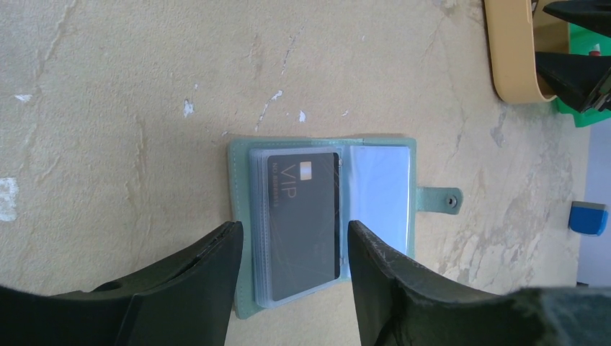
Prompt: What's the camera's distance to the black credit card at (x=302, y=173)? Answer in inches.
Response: About 7.4 in.

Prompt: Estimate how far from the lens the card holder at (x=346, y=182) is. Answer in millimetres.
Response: About 212 mm.

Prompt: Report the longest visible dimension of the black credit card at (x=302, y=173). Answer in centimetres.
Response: About 8.4 cm.

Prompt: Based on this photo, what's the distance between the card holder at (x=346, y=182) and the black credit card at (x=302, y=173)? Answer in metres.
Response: About 0.039 m.

